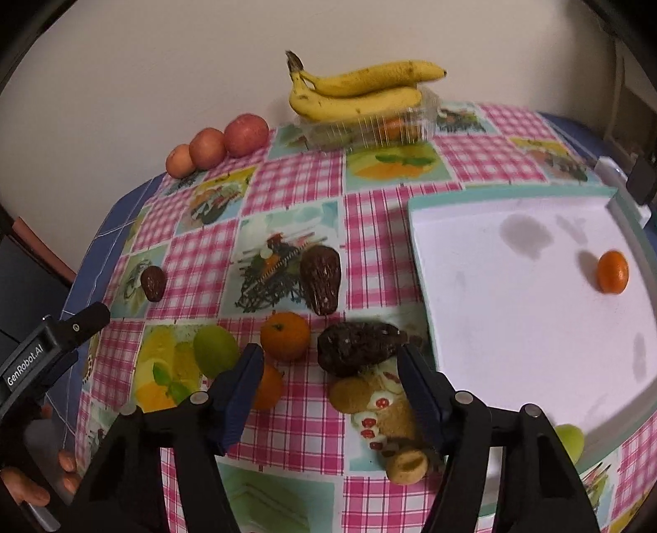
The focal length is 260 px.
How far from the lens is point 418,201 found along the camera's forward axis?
193 mm

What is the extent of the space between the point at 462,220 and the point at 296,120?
23.4cm

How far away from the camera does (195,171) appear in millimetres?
429

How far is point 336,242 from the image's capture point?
23.1cm

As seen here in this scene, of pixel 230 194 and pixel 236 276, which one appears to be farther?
pixel 230 194

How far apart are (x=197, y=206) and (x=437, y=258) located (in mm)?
323

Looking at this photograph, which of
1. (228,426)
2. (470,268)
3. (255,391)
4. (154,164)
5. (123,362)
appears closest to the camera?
(228,426)

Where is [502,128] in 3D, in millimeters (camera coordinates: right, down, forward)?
(267, -220, 281)

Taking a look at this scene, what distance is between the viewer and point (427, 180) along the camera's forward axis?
0.239 m

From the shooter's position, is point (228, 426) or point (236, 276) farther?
point (236, 276)

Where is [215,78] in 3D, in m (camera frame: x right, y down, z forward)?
(-0.205, -0.353, 0.340)

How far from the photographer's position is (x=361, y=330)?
0.160 meters

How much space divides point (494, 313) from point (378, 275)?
0.097 metres

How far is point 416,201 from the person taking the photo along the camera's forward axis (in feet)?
0.634

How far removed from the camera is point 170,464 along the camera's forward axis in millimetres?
145

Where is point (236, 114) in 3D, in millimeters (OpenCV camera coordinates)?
(-177, -298, 408)

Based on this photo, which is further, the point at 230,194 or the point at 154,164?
the point at 154,164

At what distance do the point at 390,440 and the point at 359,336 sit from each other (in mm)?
74

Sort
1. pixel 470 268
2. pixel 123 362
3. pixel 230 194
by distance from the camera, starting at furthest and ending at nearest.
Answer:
pixel 230 194 → pixel 123 362 → pixel 470 268

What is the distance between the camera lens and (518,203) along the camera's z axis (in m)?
0.185

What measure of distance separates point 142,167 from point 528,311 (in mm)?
767

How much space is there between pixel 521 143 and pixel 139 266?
1.951ft

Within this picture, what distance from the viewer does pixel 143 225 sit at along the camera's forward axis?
14.55 inches
